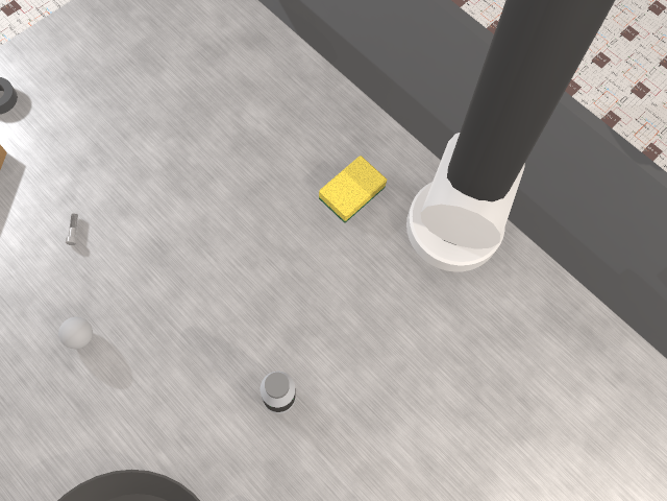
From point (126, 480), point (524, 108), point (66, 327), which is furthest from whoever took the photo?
point (66, 327)

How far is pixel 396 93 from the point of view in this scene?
122.7cm

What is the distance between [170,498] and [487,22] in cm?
183.9

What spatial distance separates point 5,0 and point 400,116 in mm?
1533

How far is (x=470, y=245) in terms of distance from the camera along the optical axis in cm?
89.1

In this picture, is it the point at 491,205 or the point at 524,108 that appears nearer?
the point at 524,108

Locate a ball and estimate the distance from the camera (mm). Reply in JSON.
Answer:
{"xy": [75, 332], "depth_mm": 869}

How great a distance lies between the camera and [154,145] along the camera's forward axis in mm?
1023

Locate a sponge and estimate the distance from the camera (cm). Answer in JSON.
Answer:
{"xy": [352, 189], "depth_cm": 98.1}

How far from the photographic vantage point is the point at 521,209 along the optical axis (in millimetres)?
1173

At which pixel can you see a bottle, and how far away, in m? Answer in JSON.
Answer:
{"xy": [278, 391], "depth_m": 0.800}

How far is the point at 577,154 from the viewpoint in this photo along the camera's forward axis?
3.172ft

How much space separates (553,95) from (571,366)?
1.480 ft

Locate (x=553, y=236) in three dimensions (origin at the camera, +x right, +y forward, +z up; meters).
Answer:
(0.385, 1.154, 0.025)

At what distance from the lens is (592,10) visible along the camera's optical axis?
513 mm

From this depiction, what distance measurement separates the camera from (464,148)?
2.468 ft

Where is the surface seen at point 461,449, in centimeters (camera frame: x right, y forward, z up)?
(17.0, 87.8, -26.4)

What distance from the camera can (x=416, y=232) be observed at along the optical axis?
0.95 metres

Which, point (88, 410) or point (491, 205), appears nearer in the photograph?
point (491, 205)

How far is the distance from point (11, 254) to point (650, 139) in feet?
5.98
